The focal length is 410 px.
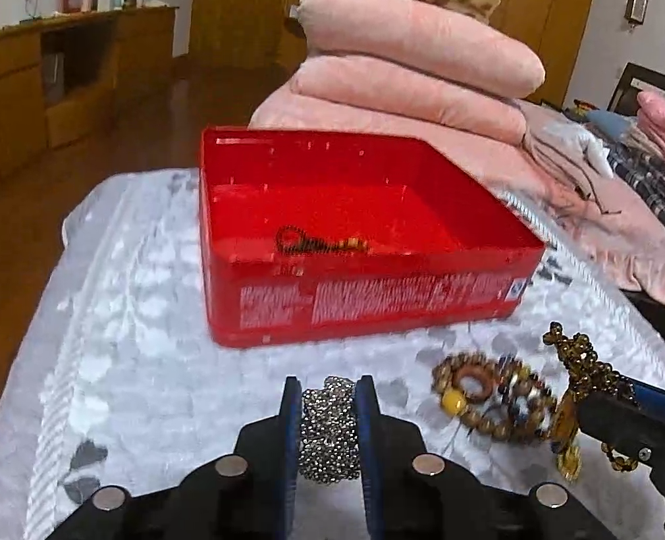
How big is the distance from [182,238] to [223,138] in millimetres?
117

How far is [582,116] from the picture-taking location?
1957 mm

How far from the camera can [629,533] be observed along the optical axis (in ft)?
0.518

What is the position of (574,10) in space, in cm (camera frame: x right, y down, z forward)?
(206.7, -224.4, 246.7)

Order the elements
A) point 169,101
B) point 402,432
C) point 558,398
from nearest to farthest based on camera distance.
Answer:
point 402,432 → point 558,398 → point 169,101

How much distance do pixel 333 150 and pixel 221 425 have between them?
313mm

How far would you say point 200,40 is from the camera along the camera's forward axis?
131.57 inches

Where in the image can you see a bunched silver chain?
(328, 432)

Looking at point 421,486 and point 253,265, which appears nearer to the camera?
point 421,486

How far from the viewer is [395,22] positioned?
0.823 metres

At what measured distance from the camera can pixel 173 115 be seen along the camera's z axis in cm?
206.0

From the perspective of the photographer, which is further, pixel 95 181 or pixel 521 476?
pixel 95 181

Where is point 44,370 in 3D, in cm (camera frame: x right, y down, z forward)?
(-17.4, 5.9, 19.3)

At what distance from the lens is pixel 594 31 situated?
2.415 m

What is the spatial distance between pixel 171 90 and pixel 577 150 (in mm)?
2550

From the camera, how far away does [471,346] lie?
0.911 feet

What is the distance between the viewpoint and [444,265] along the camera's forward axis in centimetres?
24.9

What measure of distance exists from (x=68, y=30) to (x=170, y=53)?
0.994 meters
